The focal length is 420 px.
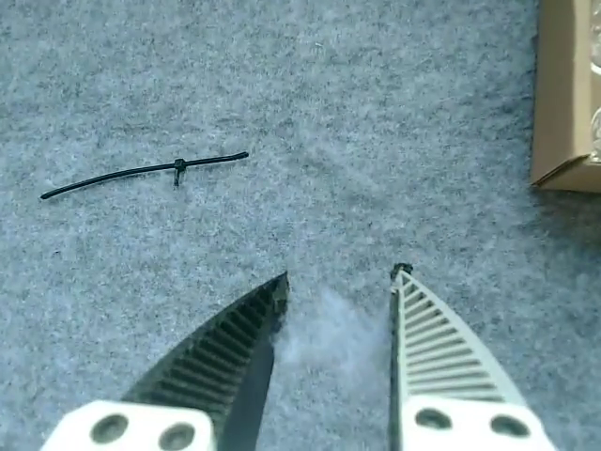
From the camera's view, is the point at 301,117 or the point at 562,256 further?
the point at 301,117

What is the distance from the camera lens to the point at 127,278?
0.204 metres

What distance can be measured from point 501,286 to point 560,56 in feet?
0.293

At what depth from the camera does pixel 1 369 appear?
0.686ft

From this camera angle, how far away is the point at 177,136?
0.209 metres

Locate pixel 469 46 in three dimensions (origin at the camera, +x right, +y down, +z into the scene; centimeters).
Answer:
(7.5, -8.0, 19.0)

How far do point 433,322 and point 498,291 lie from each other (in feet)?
0.275

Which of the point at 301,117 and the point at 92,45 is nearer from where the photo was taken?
the point at 301,117

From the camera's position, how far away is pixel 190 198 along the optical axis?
0.667 feet

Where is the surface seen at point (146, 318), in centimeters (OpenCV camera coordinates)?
(-7.1, 4.4, 19.9)

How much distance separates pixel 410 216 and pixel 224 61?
0.118m

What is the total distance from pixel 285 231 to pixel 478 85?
106 mm

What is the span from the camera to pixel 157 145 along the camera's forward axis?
0.210m

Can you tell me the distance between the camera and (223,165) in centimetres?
20.2

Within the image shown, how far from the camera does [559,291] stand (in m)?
0.170

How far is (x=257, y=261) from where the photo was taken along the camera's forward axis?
19.3 centimetres

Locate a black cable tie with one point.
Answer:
[179,165]
